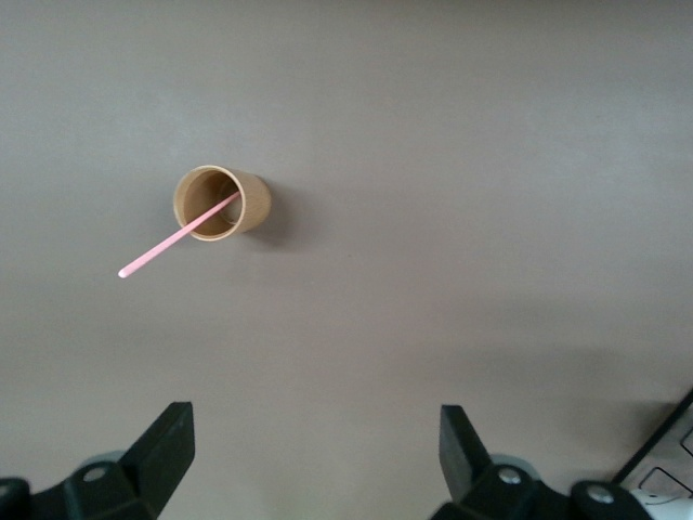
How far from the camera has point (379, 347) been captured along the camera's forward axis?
0.604 m

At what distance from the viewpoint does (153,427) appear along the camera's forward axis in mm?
130

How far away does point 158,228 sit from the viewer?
0.588 metres

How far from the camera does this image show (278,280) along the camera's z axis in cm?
59.4

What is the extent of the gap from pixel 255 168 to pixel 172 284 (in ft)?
0.673

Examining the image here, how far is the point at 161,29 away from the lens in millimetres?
547

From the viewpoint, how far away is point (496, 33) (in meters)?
0.533

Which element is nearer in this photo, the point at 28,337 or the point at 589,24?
the point at 589,24

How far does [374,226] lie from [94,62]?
0.435 meters

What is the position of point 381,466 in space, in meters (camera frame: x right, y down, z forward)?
(0.049, 0.311, 0.633)

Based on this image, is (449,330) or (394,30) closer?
(394,30)

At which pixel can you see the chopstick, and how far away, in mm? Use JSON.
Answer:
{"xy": [158, 249], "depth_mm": 427}

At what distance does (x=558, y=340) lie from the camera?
594 mm

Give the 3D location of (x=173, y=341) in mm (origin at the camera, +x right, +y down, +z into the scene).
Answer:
(-258, 118, 614)

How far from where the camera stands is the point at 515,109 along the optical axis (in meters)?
0.547

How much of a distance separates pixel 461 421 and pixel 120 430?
67.1 centimetres

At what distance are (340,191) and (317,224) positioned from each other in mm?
56

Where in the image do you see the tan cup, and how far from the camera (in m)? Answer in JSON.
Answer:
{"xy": [256, 202], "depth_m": 0.503}
